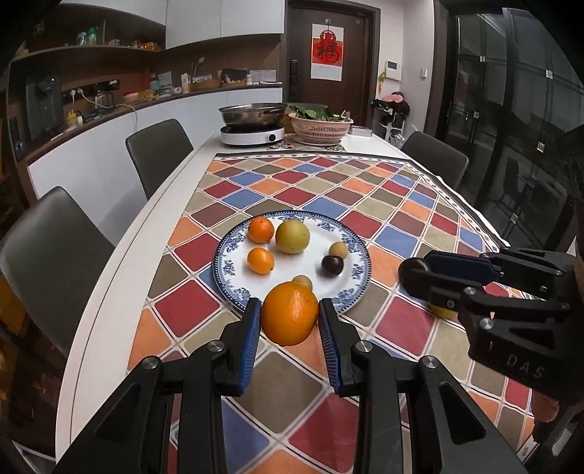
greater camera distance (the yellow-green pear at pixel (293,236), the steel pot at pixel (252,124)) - the steel pot
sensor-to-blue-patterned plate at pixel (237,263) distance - 30 cm
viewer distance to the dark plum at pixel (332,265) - 28 cm
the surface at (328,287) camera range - 28 cm
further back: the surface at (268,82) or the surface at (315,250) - the surface at (268,82)
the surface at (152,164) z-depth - 68 cm
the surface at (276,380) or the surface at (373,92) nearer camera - the surface at (276,380)
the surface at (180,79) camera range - 150 cm
